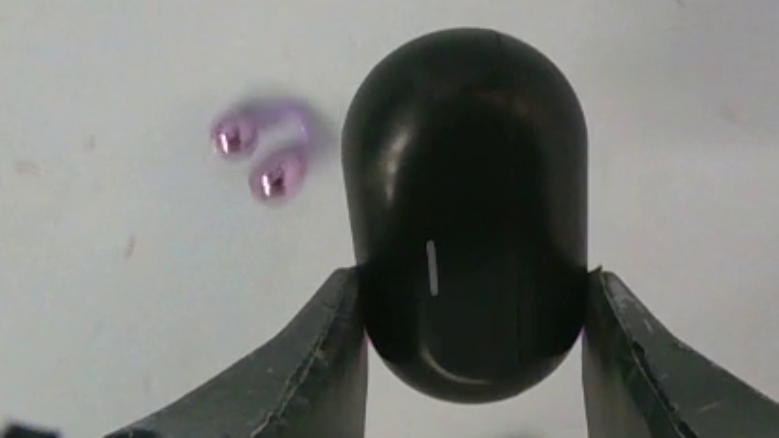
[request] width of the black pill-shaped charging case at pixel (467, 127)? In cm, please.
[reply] Something like 3.8 cm.
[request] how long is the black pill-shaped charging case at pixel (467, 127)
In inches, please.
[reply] About 2.4 in.
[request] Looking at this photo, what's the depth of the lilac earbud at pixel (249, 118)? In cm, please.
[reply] I'd say 23.0 cm.
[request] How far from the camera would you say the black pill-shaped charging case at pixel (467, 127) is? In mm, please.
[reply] About 117 mm from the camera.
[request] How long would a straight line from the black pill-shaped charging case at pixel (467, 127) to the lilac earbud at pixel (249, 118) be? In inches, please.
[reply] Approximately 5.1 in.
